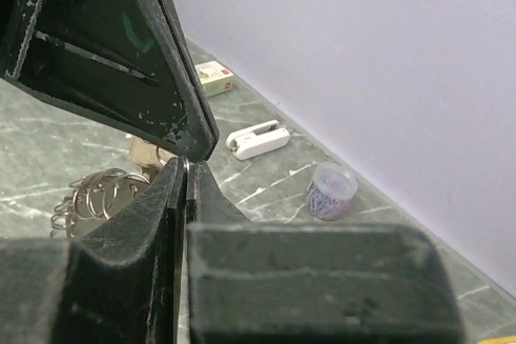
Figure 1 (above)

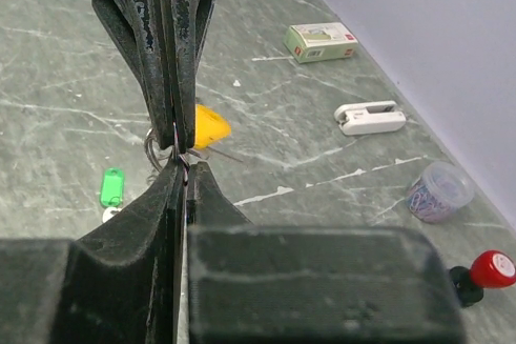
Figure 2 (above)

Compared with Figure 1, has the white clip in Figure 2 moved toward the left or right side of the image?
right

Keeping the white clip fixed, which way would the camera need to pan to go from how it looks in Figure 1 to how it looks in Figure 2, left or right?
left

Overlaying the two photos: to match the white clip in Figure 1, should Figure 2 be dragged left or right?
left

